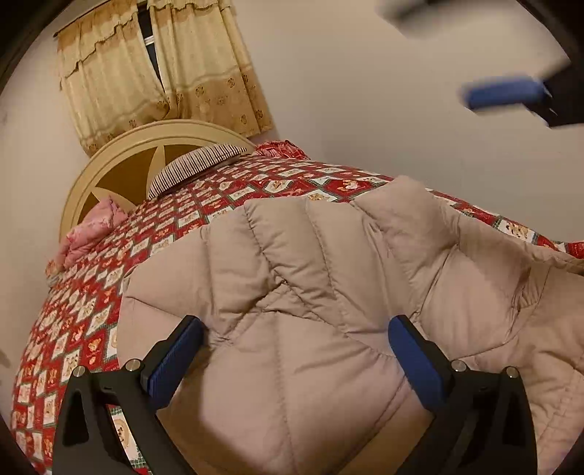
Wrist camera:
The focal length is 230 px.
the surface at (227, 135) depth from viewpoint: 1.444 m
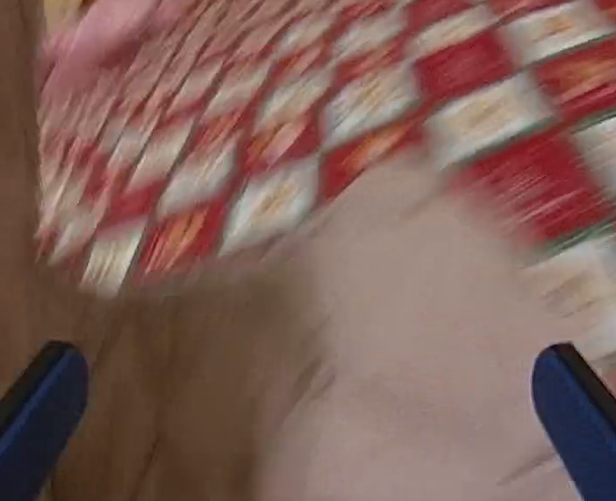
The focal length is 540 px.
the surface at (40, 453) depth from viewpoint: 0.083 m
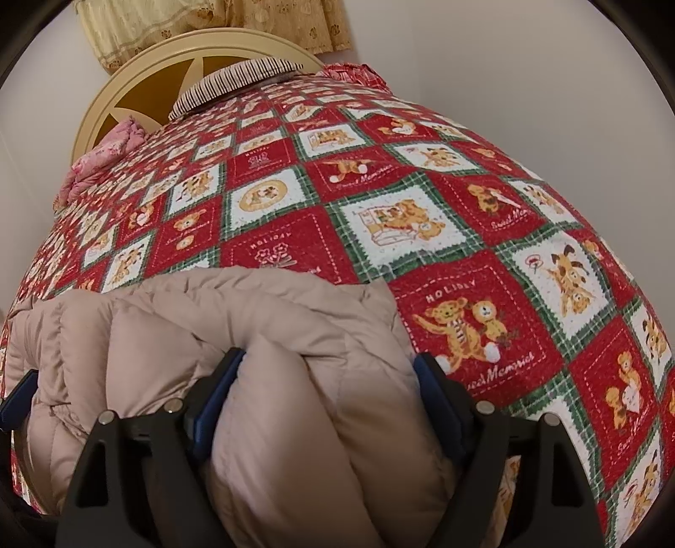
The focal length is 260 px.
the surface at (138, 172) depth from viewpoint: 0.466 m
